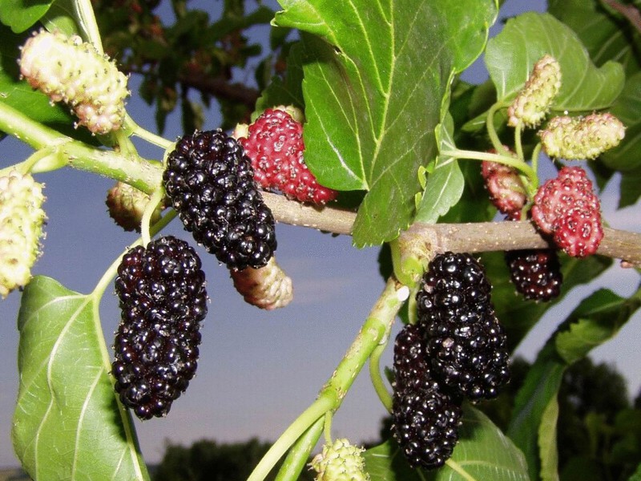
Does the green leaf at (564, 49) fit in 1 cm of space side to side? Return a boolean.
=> False
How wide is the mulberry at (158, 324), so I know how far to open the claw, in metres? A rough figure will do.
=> 0.01 m.
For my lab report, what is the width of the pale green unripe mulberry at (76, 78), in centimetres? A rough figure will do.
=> 1 cm.
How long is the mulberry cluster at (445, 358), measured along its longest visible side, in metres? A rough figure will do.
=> 0.03 m.
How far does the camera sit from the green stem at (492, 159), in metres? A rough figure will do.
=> 0.18 m.
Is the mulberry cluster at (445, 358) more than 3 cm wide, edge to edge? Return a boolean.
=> False
